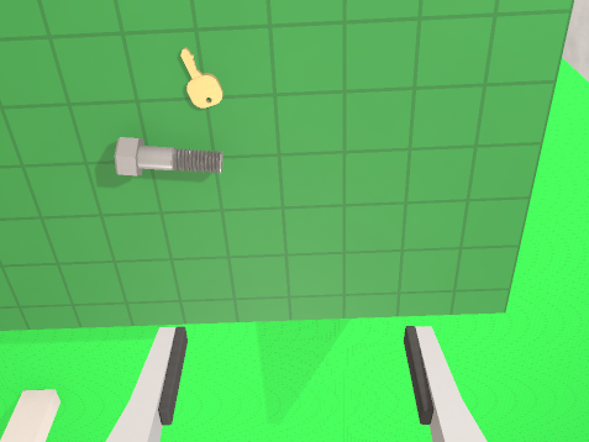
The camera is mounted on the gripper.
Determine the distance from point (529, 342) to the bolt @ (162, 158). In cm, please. 146.0 centimeters
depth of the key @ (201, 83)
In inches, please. 14.3 inches
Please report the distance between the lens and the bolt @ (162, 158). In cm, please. 37.9 centimeters
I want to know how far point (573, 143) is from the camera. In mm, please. 1221 millimeters
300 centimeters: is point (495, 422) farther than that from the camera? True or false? False
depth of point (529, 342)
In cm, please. 159.0 centimeters
